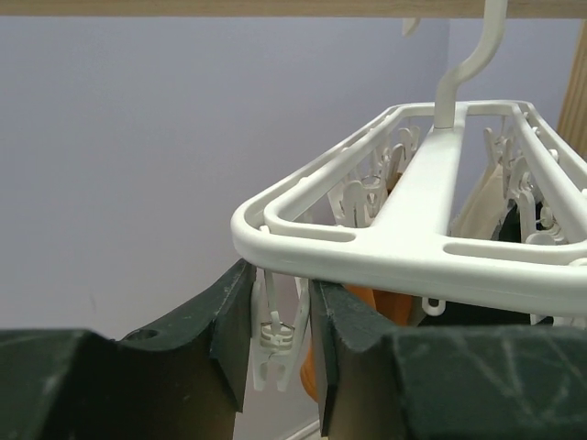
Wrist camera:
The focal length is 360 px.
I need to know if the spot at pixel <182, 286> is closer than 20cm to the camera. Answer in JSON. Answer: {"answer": false}
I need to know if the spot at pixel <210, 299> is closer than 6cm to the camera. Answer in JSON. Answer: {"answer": false}
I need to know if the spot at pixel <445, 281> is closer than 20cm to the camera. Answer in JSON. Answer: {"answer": true}
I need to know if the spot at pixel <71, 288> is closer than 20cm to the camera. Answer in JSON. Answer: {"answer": false}
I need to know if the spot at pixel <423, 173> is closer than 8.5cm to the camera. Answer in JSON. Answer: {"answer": false}
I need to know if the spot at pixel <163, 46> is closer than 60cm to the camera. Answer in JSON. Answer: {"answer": true}
